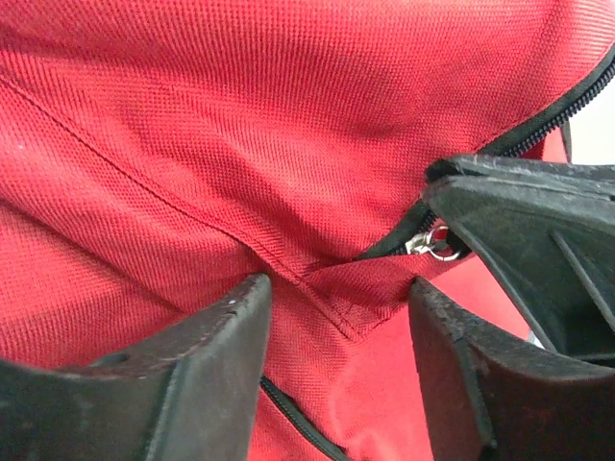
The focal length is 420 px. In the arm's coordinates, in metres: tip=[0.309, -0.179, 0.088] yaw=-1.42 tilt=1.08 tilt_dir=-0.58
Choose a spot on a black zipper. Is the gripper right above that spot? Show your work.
Black zipper: at (282, 400)
Where the gripper would land: (337, 283)
Error right in the picture ~ -0.011 m
Error up in the picture ~ -0.047 m
Picture right, in the arm's axes = (cos(yaw), sin(yaw)) = (cos(-1.42), sin(-1.42)) = (0.150, -0.989)
Picture up, in the arm's axes = (-sin(yaw), cos(yaw)) = (0.989, 0.150)
Move = error right * picture right + error up * picture up = -0.011 * (0.150, -0.989) + (-0.047) * (0.989, 0.150) = (-0.048, 0.004) m
Goal = tip + move = (0.309, -0.179) + (-0.048, 0.004) = (0.261, -0.175) m
Length of the move = sqrt((-0.048)**2 + 0.004**2) = 0.048 m
Lined up (within 0.02 m)? 0.048 >= 0.02, so no
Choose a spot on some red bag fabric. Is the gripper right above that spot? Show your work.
Red bag fabric: at (194, 141)
Where the gripper would land: (337, 283)
Error right in the picture ~ -0.044 m
Error up in the picture ~ 0.049 m
Picture right, in the arm's axes = (cos(yaw), sin(yaw)) = (cos(-1.42), sin(-1.42)) = (0.150, -0.989)
Picture up, in the arm's axes = (-sin(yaw), cos(yaw)) = (0.989, 0.150)
Move = error right * picture right + error up * picture up = -0.044 * (0.150, -0.989) + 0.049 * (0.989, 0.150) = (0.042, 0.051) m
Goal = tip + move = (0.309, -0.179) + (0.042, 0.051) = (0.351, -0.128) m
Length of the move = sqrt(0.042**2 + 0.051**2) = 0.066 m
Lined up (within 0.02 m)? 0.066 >= 0.02, so no
